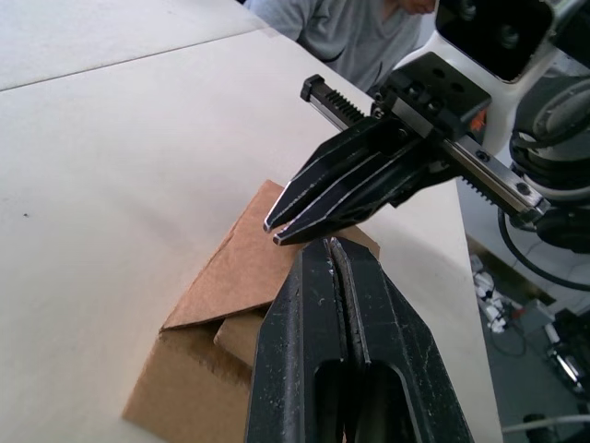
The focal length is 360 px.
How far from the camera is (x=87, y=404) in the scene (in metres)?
0.14

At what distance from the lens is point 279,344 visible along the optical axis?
6.1 cm

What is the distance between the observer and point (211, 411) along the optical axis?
0.417 ft

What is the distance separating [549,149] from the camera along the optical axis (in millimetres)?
237

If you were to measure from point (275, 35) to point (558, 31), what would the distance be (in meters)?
0.49

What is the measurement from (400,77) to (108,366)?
0.17 meters

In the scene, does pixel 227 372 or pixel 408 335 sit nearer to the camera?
pixel 408 335

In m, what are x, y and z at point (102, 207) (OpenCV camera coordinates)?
(-0.108, -0.008, 0.202)

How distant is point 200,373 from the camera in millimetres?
123

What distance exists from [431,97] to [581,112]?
0.12 meters

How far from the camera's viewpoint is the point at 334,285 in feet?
0.23

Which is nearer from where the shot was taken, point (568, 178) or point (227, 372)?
point (227, 372)

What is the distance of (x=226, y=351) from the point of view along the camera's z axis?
0.12 metres

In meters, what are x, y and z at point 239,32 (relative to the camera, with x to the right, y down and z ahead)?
(-0.074, -0.250, 0.478)

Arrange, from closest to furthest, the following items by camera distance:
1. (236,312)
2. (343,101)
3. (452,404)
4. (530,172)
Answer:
(452,404) → (236,312) → (343,101) → (530,172)

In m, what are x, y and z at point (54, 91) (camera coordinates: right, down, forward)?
(-0.163, -0.087, 0.243)

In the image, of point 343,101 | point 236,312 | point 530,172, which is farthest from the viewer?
point 530,172

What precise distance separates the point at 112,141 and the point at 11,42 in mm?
105

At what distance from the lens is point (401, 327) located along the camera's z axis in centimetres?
6.4

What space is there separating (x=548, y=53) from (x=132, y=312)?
0.694 feet

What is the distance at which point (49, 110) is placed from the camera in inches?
9.06

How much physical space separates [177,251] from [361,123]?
0.405 ft

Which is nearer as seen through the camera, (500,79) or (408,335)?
(408,335)
